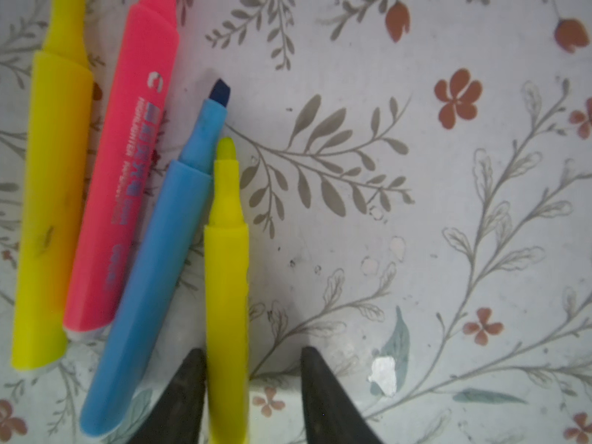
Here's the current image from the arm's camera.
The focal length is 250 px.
Q: how far away is the uncapped blue pen at 155,269 from the thick yellow pen at 48,215
Answer in a sentence.
A: The thick yellow pen at 48,215 and the uncapped blue pen at 155,269 sit about 36 millimetres from each other.
Q: Report the depth value at the spot at pixel 319,33. Answer in a sentence.
A: The depth of the spot at pixel 319,33 is 83 millimetres.
Q: how far away is the thin uncapped yellow pen at 226,292 from the camera in this shot
Answer in a sentence.
A: The camera's distance to the thin uncapped yellow pen at 226,292 comes out to 75 millimetres.
Q: The spot at pixel 545,180 or the uncapped blue pen at 155,269: which one is nearer the camera? Answer in a sentence.
A: In the depth comparison of the spot at pixel 545,180 and the uncapped blue pen at 155,269, the closer one is the uncapped blue pen at 155,269.
Q: Any idea how far the thin uncapped yellow pen at 226,292 is from the pink pen at 125,180? Answer in a sentence.
A: From the thin uncapped yellow pen at 226,292 to the pink pen at 125,180 it is 45 millimetres.
Q: How far away does the thick yellow pen at 48,215 sit from the point where this was shot? Answer in a sentence.
A: Relative to the camera, the thick yellow pen at 48,215 sits at a depth of 65 millimetres.
